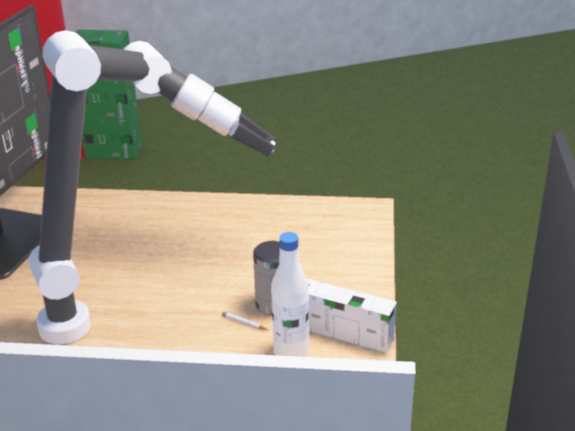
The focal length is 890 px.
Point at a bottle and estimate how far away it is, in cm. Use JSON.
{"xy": [290, 302], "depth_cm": 140.8}
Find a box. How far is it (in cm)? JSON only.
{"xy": [351, 316], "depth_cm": 148.2}
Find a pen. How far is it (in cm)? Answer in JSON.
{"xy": [243, 321], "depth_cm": 155.6}
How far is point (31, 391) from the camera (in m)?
1.20
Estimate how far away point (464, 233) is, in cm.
336.8
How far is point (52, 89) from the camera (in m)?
1.33
